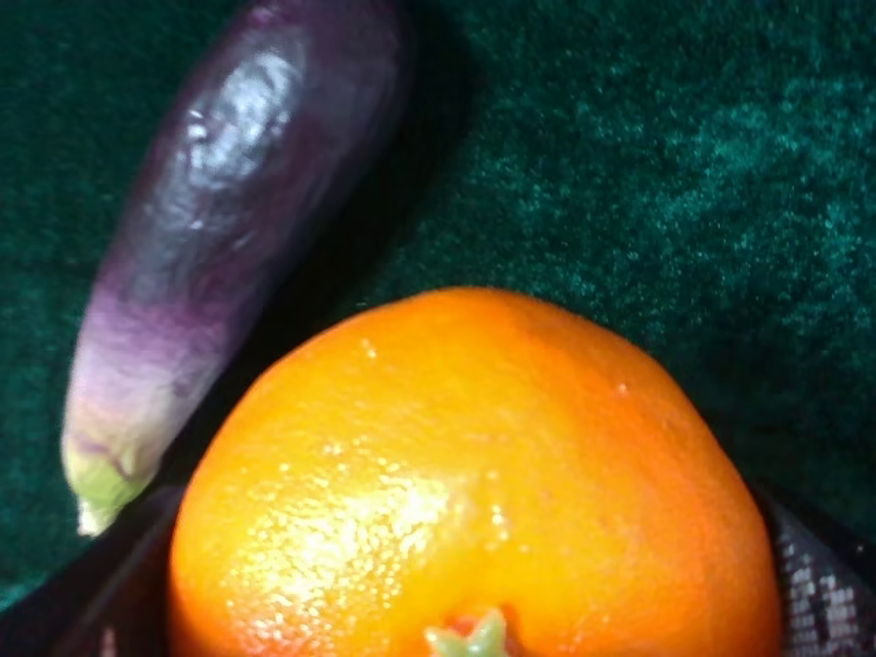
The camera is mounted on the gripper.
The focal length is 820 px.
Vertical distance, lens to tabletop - 9 in
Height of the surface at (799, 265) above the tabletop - 0 in
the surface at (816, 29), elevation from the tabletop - 0 in
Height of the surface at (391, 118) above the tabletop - 1 in
